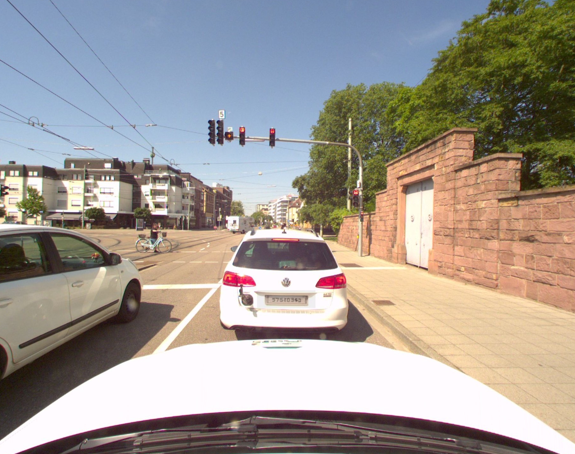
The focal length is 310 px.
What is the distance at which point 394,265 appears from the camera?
11320 mm

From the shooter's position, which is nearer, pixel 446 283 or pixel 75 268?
pixel 75 268

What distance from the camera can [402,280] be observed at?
804 cm

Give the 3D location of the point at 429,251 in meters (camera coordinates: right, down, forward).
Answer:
(4.16, 0.72, 9.33)

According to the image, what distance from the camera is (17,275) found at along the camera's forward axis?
2.92m

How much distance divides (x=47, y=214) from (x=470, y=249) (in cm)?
7629

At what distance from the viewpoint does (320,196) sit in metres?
29.6

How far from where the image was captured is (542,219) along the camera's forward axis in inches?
221

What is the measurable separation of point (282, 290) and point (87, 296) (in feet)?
7.64

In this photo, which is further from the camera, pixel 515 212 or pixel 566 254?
pixel 515 212

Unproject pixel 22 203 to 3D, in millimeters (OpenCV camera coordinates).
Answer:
(-45262, -3954, 50188)

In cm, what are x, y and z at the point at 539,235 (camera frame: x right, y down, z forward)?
(442, 15, 566)

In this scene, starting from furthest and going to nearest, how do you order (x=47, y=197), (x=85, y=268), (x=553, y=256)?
(x=47, y=197), (x=553, y=256), (x=85, y=268)

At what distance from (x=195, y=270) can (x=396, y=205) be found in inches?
305

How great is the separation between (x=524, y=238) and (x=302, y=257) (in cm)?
472

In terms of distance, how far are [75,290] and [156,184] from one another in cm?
7036

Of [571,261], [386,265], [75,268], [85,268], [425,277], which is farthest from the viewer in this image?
[386,265]

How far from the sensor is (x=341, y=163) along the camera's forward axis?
24.0 meters

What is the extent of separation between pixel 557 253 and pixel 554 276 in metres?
0.39

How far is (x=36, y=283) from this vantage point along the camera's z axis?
2.84m

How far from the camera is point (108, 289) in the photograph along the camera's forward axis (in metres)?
4.08

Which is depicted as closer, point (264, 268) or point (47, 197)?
point (264, 268)

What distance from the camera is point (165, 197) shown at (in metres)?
67.8
